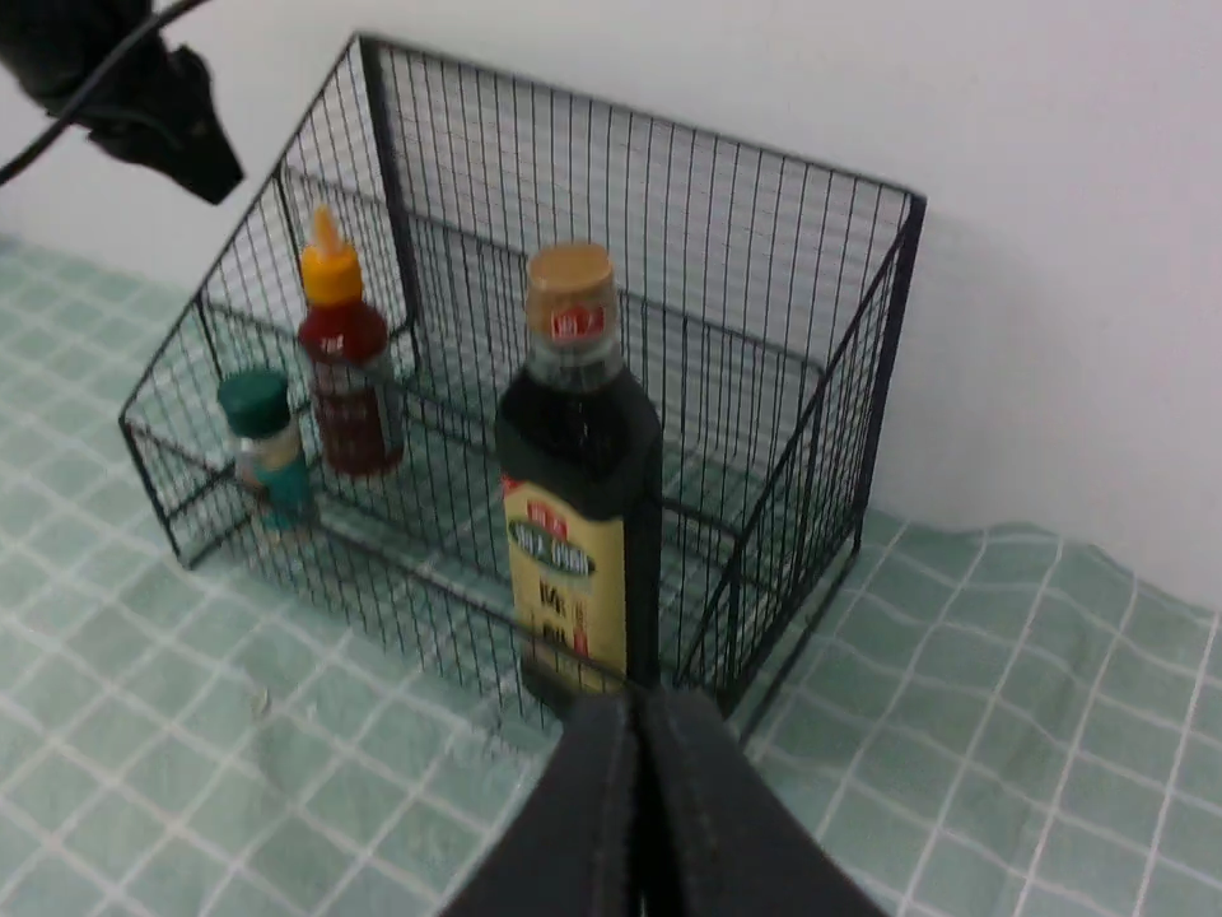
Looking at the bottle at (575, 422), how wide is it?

roughly 68 mm

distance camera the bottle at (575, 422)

roughly 459 mm

